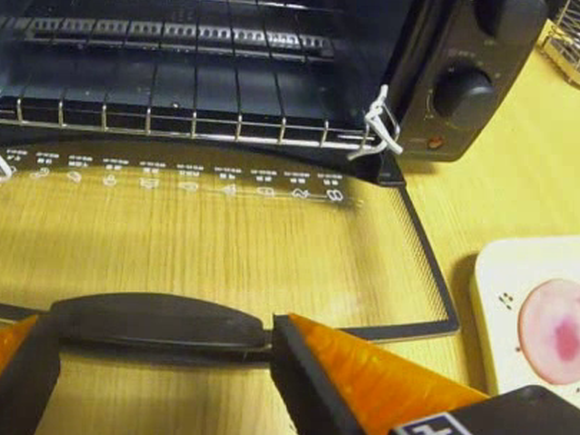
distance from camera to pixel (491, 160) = 35.1 cm.
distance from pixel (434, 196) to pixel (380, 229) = 5.8 cm.
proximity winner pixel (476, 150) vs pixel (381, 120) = Pixel (381, 120).
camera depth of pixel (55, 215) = 23.9 cm.
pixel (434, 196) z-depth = 31.5 cm.
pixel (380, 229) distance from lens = 28.6 cm.
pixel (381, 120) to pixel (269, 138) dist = 7.0 cm.
